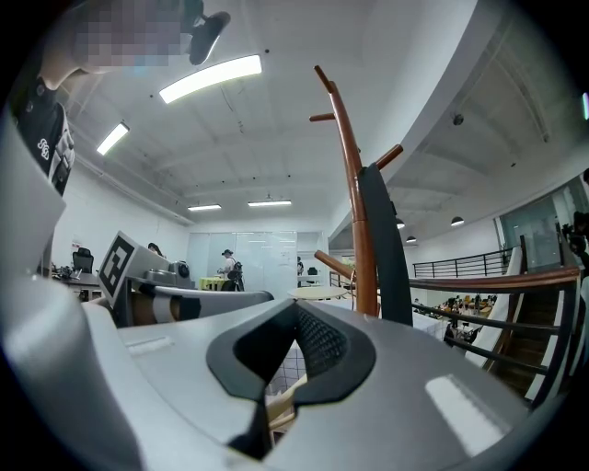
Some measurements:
**Question:** Estimate the distance between the camera and the point at (304, 247).
**Answer:** around 4.62 meters

**Question:** From where the camera is, is the rack seen at (354, 184) the more distant one compared to the point at (375, 269)? (Y/N)
**Answer:** Y

**Question:** Kindly provide the distance between the point at (243, 200) and the rack seen at (354, 184).
**Answer:** around 5.08 meters

**Question:** How much farther from the camera is the point at (309, 236) than the point at (219, 152)?
**Answer:** around 1.85 meters

**Question:** Range to the point at (415, 155)?
**Answer:** around 2.30 meters

**Question:** which one is more distant the point at (243, 200) or the point at (255, 155)
**Answer:** the point at (243, 200)

